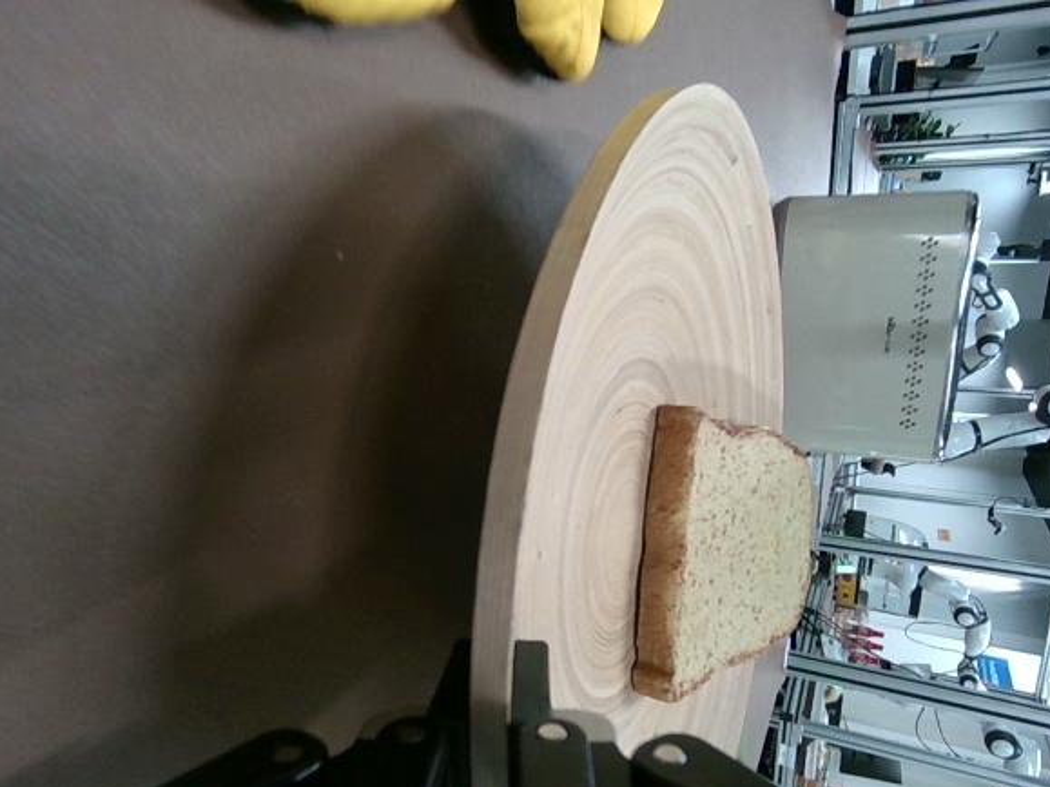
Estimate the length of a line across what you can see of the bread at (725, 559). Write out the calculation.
Physical size ≈ 10.3 cm
Endpoints: (716, 672), (737, 426)
Size in pixels = √((737 − 716)² + (672 − 426)²) = 247 px
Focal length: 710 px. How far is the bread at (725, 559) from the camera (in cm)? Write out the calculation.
Distance from the camera = focal length × physical size ÷ size in pixels = 710 × 10.3 ÷ 247 = 29.6 cm
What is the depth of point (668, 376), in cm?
27.1
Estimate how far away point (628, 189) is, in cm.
19.1
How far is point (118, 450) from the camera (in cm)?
11.9
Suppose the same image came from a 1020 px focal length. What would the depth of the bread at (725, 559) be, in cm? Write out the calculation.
Distance from the camera = focal length × physical size ÷ size in pixels = 1020 × 10.3 ÷ 247 = 42.5 cm
